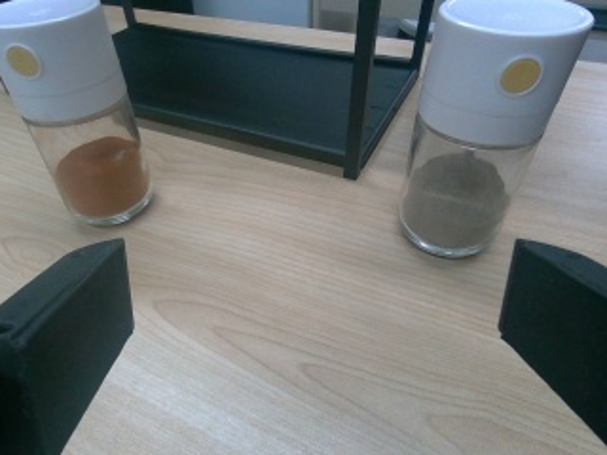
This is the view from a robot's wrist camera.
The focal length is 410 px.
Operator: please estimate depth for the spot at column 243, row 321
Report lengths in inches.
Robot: about 8.0 inches
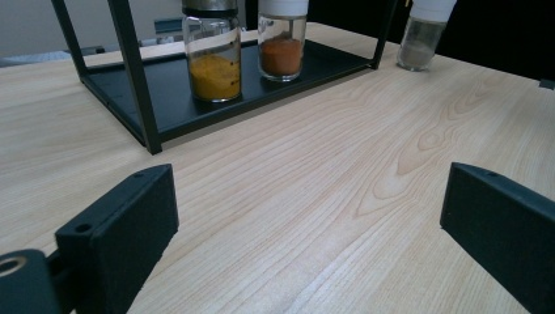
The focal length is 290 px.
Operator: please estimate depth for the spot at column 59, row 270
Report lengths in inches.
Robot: about 2.3 inches
